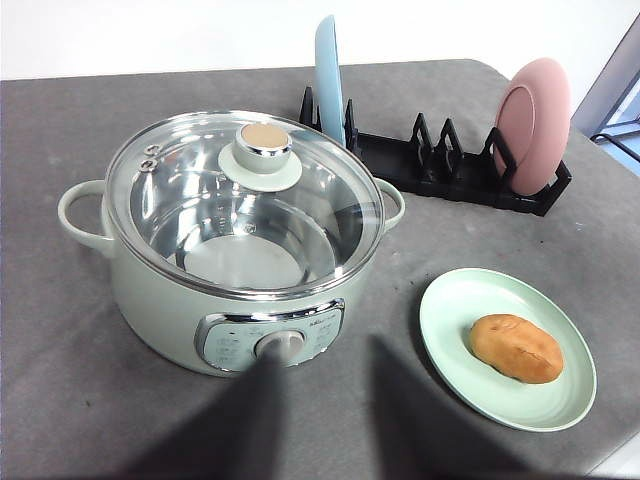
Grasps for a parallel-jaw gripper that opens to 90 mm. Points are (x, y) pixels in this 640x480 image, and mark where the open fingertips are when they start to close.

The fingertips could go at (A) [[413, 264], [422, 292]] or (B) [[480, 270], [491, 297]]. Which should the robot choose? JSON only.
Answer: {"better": "B", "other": "finger_hits_object"}

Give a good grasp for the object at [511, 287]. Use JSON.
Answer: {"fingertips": [[489, 436], [504, 405]]}

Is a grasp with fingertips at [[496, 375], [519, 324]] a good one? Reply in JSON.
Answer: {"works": true}

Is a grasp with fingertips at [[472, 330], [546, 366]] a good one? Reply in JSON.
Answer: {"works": false, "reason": "finger_hits_object"}

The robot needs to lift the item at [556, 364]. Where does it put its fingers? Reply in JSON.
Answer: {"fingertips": [[480, 366], [495, 312]]}

